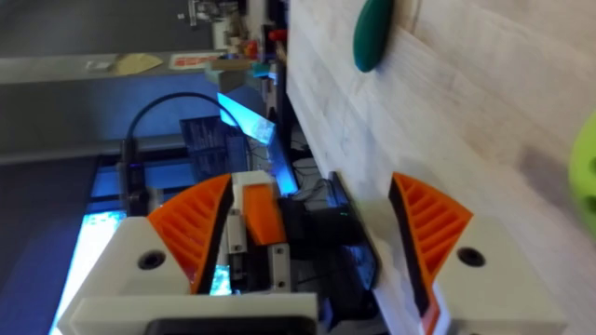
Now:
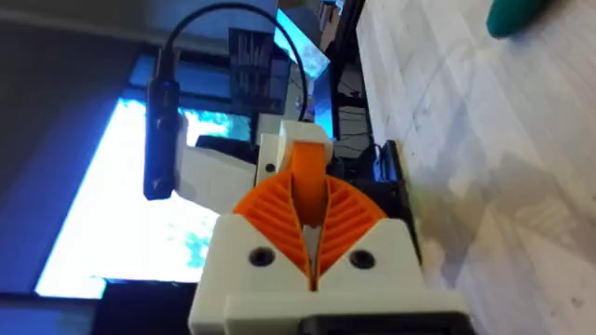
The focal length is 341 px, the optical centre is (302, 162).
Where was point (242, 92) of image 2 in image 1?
[205, 174]
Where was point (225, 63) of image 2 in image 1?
[184, 153]
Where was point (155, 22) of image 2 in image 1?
[107, 133]
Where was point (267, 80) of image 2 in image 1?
[226, 157]
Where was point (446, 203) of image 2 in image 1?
[379, 204]
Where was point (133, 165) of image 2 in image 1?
hidden
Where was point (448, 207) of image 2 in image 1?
[381, 206]
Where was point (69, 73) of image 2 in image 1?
[28, 204]
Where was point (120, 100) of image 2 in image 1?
[86, 218]
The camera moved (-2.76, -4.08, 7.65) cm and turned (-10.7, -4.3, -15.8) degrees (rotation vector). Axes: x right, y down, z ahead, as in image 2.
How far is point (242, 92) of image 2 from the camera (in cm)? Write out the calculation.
Same point in image 1: (205, 174)
Lens distortion: small
Without the rotation = (205, 174) rotated by (10.7, 4.3, 15.8) degrees = (240, 88)
Disparity in y = 88 − 92 = -4 px, too small to triangulate
Estimated depth ≈ 236.3 cm
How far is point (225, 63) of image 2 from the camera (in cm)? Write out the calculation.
Same point in image 1: (184, 153)
Lens distortion: small
Without the rotation = (184, 153) rotated by (10.7, 4.3, 15.8) degrees = (224, 61)
Disparity in y = 61 − 63 = -2 px, too small to triangulate
Estimated depth ≈ 422.0 cm
